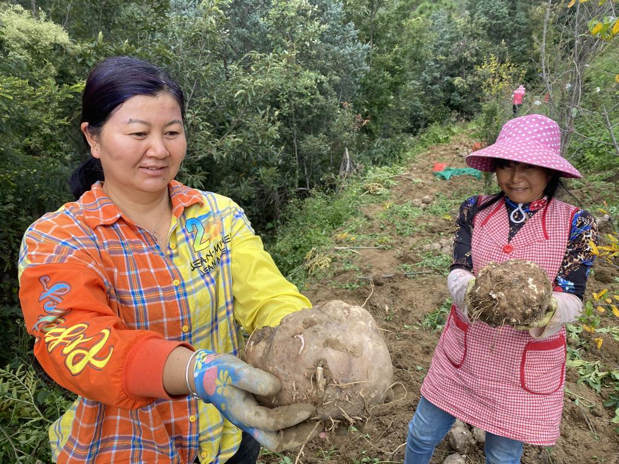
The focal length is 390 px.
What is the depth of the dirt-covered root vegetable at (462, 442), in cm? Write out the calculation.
Endpoints: (447, 440), (474, 440)
Real size ≈ 16.6 cm
Size in pixels = 474 - 447 = 27 px
Distance from the camera = focal length · real size / size in pixels = 390 · 16.6 / 27 = 239.8 cm
